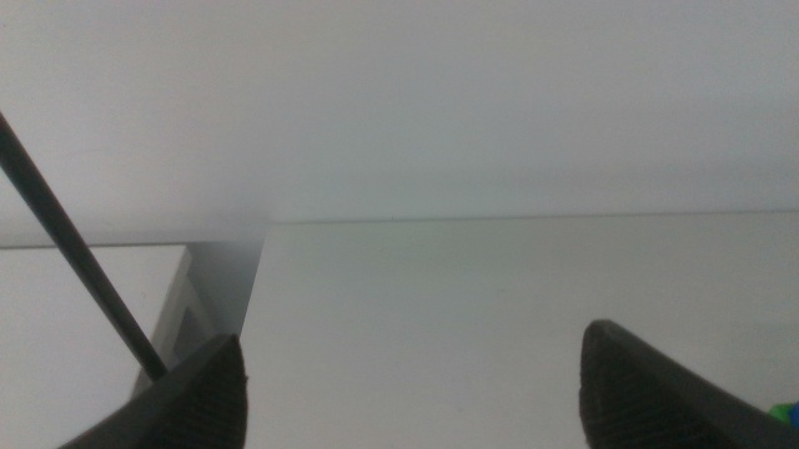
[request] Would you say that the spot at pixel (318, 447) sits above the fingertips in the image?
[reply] no
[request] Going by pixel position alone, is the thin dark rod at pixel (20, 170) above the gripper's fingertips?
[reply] yes
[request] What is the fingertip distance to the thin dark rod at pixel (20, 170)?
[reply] ~33.8 cm
